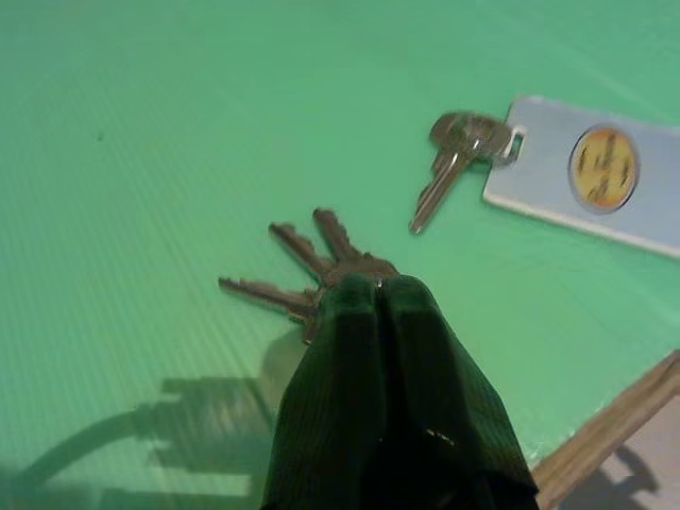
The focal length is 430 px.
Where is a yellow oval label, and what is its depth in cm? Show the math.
Pixel: (600, 171)
Endpoints: (570, 168), (638, 168)
Span in pixels = 638 - 570 = 68 px
Physical span ≈ 2.3 cm
Distance from the camera = focal length · physical span / span in pixels = 430 · 2.3 / 68 = 14.5 cm
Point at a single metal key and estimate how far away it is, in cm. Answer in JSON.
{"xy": [453, 159], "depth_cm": 15.4}
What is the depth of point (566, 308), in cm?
12.7
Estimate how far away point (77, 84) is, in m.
0.20
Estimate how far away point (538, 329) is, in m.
0.12
